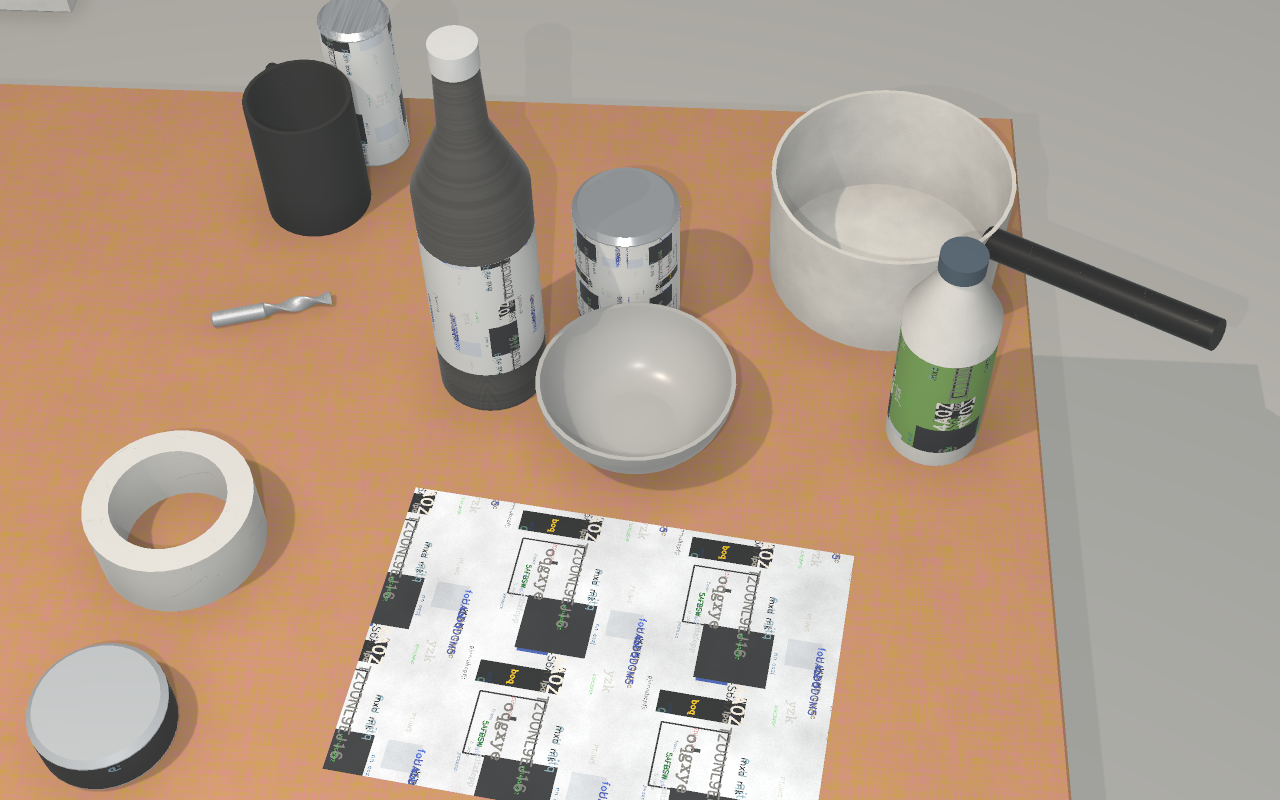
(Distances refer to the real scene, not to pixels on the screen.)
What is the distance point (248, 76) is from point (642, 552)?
5.072ft

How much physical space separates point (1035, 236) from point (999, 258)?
112.6cm

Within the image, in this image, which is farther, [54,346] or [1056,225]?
[1056,225]

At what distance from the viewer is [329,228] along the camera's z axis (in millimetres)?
1336

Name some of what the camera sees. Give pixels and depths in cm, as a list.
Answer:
- bottle (476, 238): 109.7 cm
- mug (312, 161): 127.9 cm

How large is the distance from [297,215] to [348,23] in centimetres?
14.7

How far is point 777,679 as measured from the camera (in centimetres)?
110.5

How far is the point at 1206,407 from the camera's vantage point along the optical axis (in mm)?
2116

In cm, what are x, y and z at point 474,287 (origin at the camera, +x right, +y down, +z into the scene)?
(-10.6, -7.2, 113.3)

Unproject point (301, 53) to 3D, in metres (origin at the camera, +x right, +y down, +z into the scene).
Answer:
(-0.481, -0.493, 2.524)

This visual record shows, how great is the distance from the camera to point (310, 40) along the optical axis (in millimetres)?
2541

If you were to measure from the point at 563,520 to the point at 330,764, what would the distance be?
0.222 m

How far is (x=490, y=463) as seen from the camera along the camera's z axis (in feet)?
3.968

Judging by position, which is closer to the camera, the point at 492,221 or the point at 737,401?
the point at 492,221

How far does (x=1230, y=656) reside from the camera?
6.273 feet

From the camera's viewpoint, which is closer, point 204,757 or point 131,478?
point 204,757

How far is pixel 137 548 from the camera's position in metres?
1.115

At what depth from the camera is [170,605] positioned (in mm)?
1136
